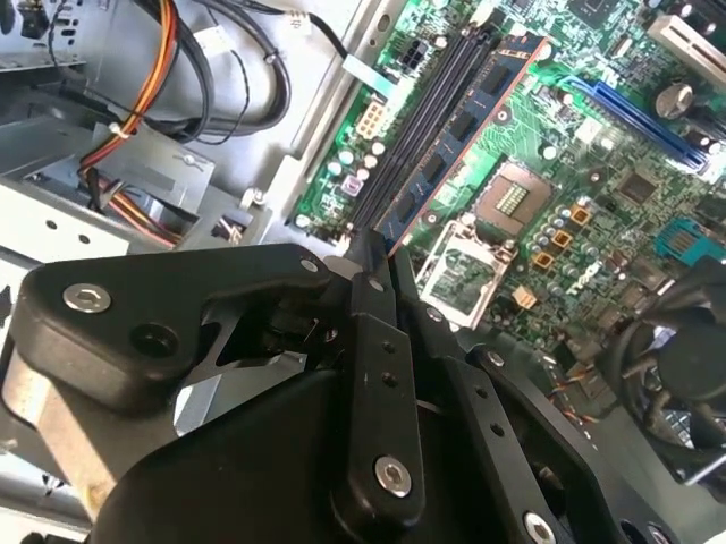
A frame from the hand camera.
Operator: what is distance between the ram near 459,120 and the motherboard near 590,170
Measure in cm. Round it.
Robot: Straight-line distance, the ram near 459,120 to the motherboard near 590,170: 16 centimeters.
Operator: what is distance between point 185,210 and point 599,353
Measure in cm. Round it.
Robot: Straight-line distance, point 185,210 to point 599,353: 29 centimeters.
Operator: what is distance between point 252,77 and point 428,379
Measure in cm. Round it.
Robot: Straight-line distance, point 252,77 to point 428,379: 23 centimeters.
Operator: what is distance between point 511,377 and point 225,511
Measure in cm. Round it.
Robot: Straight-line distance, point 511,377 to point 225,511: 8 centimeters.
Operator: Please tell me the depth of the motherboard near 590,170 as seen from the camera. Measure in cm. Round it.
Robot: The camera is separated from the motherboard near 590,170 by 28 centimeters.
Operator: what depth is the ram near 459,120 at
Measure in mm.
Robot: The ram near 459,120 lies at roughly 160 millimeters from the camera.
